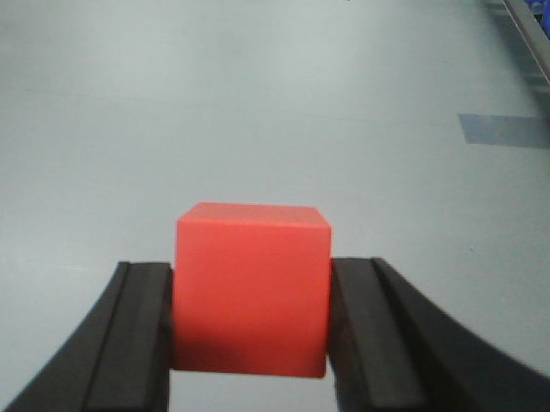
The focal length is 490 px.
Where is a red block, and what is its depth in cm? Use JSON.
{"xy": [252, 276], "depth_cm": 11.0}
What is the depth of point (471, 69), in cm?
172.8
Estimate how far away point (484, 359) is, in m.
0.079
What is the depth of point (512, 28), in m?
1.884
